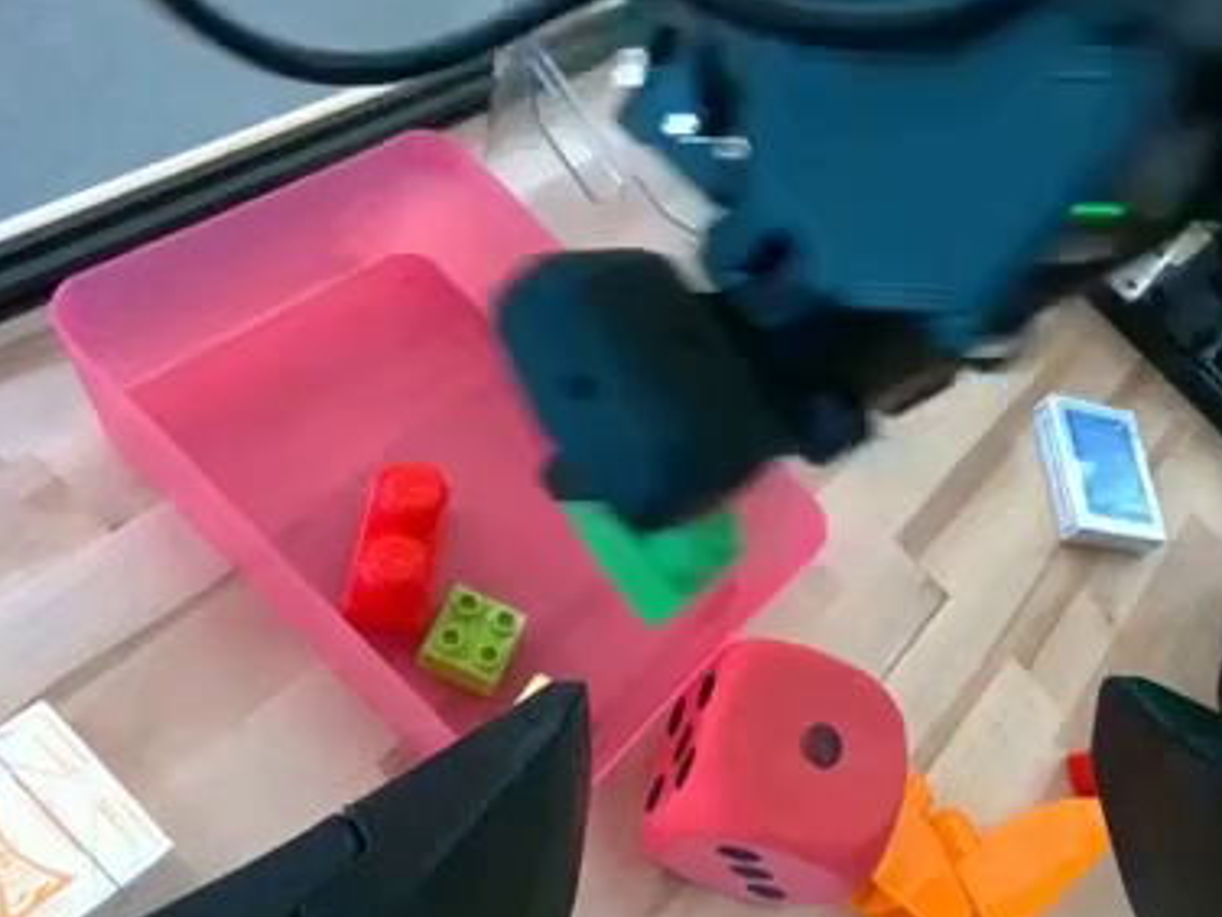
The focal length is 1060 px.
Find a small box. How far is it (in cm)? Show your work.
Location: (1090, 447)
Edges: (1080, 400), (1116, 549)
Apparent span = √((1116 - 1080)² + (549 - 400)²) = 153 px
Real span ≈ 9.6 cm
Distance from the camera = focal length · real span / apparent span = 1060 · 9.6 / 153 = 66.5 cm
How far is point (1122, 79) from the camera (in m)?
0.150
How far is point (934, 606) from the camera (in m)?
0.548
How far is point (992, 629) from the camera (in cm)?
55.7
